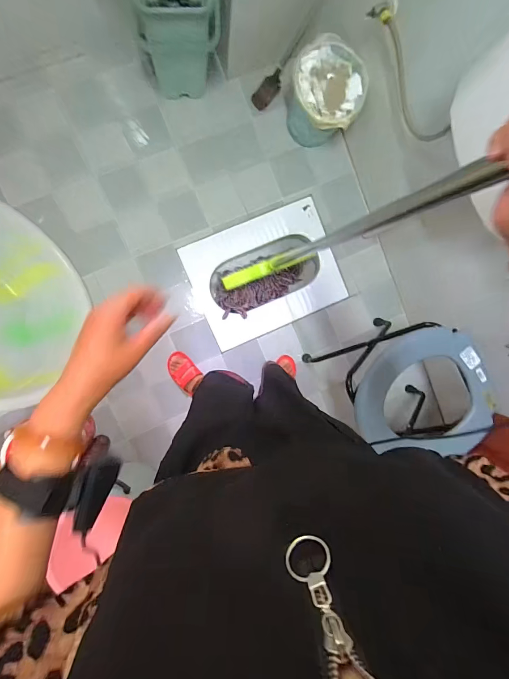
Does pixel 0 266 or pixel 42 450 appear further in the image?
pixel 0 266

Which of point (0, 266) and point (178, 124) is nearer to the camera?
point (0, 266)

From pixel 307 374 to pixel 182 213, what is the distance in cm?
78.3

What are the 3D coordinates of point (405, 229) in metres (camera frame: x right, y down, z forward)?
(0.554, -0.404, 1.212)

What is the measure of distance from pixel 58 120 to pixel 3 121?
0.548 feet

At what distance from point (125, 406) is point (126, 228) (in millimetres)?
664

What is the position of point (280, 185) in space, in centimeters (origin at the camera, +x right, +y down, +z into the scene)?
(10.2, -60.9, 130.2)

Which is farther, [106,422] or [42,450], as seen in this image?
[106,422]

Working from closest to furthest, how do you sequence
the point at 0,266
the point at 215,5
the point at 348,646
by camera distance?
the point at 348,646 → the point at 215,5 → the point at 0,266

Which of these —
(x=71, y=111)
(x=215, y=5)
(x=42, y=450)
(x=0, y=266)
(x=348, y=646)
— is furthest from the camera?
(x=71, y=111)

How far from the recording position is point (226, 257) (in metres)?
1.29

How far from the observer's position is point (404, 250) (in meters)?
1.25

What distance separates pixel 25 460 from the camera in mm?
274

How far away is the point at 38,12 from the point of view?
3.292 ft

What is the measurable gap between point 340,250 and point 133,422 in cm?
108.0

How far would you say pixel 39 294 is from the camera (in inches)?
42.07

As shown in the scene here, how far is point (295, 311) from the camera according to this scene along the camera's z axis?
1345mm

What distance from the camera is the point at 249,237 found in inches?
51.20

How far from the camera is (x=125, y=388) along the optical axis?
1264 mm

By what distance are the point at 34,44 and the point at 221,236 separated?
81.2 cm

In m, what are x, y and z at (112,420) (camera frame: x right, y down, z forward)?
(-0.539, 0.307, 1.250)

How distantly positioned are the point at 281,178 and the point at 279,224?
17.9cm

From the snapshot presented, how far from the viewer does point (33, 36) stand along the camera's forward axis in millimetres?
1027
